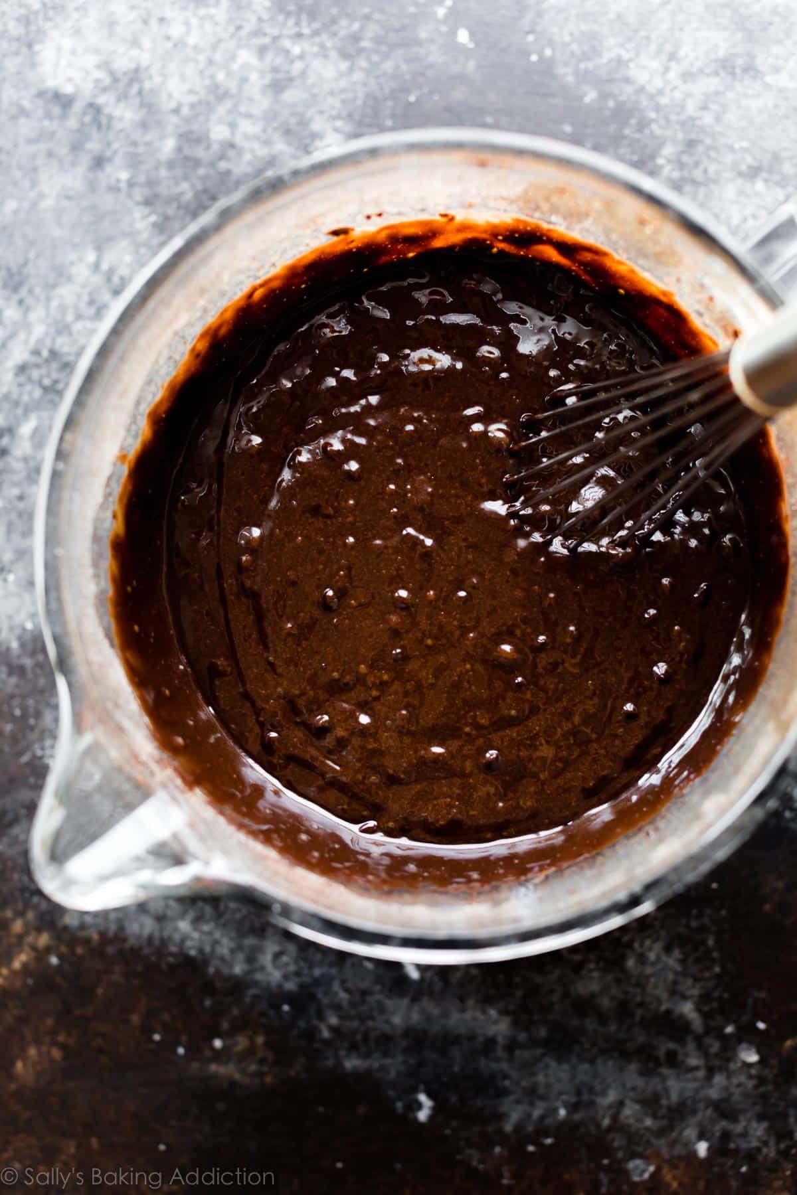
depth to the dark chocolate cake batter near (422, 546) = 41.1 cm.
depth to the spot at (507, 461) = 41.3 cm.
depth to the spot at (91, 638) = 39.7 cm.
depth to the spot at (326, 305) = 42.6 cm.
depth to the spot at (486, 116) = 43.5 cm.
